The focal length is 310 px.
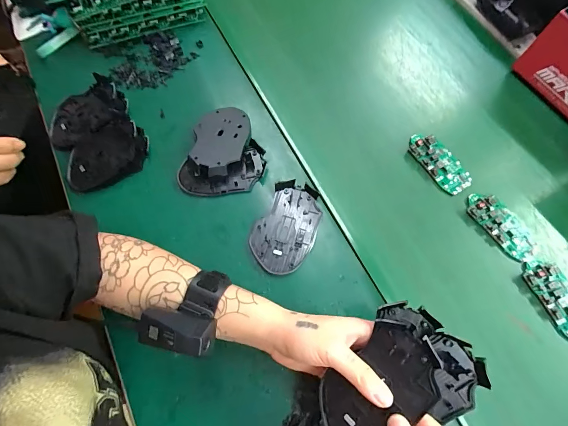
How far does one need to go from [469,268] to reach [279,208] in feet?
0.813

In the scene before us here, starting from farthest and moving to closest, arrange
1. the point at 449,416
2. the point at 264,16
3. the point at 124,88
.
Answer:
the point at 264,16, the point at 124,88, the point at 449,416

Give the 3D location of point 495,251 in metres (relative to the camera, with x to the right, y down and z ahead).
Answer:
(0.267, 0.049, 0.388)

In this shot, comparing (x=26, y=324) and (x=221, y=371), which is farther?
(x=221, y=371)

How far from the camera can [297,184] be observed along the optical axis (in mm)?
402

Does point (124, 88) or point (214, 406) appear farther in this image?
point (124, 88)

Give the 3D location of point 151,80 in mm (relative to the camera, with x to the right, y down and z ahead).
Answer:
(-204, -204, 474)

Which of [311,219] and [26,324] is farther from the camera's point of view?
[311,219]

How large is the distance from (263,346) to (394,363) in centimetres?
12.2

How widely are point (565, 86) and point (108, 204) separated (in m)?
0.650

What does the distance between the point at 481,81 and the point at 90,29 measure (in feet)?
2.035

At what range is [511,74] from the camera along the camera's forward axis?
48.3 centimetres

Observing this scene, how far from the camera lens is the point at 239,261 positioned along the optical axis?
0.376 meters

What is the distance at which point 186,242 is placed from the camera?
387 mm

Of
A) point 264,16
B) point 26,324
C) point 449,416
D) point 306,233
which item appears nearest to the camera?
point 26,324

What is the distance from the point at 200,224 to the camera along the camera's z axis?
39.6cm

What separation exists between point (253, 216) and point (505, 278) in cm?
32.1

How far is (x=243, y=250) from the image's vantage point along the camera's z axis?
38.0 centimetres

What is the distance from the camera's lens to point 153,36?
0.498 m

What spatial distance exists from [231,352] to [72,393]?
0.534ft

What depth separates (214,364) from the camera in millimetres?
345

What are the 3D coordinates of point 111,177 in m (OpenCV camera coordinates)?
(-0.235, -0.048, 0.419)

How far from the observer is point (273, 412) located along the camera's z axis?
0.324 m
